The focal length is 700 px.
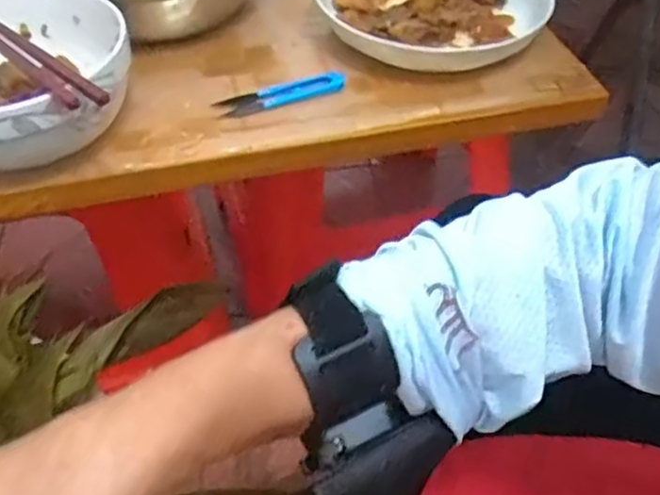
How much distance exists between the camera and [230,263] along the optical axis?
1016 mm

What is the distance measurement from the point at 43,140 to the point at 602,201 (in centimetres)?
33.6

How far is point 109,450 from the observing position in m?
0.228

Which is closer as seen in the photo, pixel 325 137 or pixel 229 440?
pixel 229 440

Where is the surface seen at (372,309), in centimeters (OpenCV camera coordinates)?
(1.7, 2.3, 26.6)

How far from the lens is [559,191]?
1.003 ft

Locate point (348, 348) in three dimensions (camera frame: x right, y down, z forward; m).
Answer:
(0.007, 0.037, 0.261)

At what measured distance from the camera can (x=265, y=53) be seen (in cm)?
59.1

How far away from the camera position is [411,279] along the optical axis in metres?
0.274

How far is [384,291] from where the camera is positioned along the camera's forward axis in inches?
10.60

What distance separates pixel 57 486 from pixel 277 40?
1.501 feet

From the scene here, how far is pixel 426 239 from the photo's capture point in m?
0.289

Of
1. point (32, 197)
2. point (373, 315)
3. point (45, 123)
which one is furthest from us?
point (32, 197)

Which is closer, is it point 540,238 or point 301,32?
point 540,238

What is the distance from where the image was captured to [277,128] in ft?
1.707

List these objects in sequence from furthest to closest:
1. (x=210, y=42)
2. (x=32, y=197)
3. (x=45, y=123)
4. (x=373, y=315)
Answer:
(x=210, y=42) > (x=32, y=197) > (x=45, y=123) > (x=373, y=315)

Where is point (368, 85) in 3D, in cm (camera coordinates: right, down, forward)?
(3.2, -13.3, 56.3)

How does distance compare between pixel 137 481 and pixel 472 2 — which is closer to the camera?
pixel 137 481

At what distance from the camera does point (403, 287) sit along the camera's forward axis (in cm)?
27.1

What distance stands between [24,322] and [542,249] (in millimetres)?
425

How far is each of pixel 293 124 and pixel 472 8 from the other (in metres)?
0.213

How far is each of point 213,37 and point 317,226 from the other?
408 mm

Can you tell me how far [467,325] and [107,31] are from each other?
0.391 m
